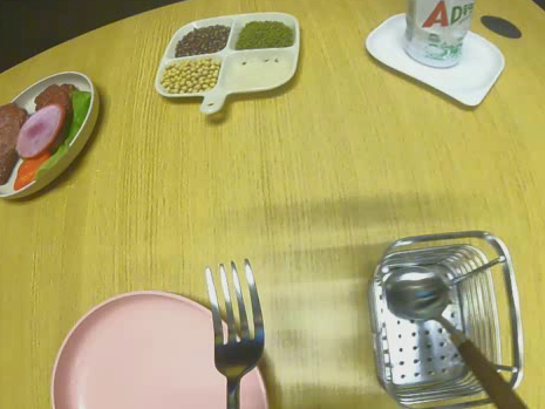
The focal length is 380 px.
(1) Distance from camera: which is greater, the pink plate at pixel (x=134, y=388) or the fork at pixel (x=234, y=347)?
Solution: the pink plate
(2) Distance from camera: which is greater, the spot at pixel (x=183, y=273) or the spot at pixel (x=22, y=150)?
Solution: the spot at pixel (x=22, y=150)
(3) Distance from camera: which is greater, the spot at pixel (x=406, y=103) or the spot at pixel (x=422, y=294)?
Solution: the spot at pixel (x=406, y=103)
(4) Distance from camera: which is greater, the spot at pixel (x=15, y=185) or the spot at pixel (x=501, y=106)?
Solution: the spot at pixel (x=15, y=185)
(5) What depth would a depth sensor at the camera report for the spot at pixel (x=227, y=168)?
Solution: approximately 0.363 metres
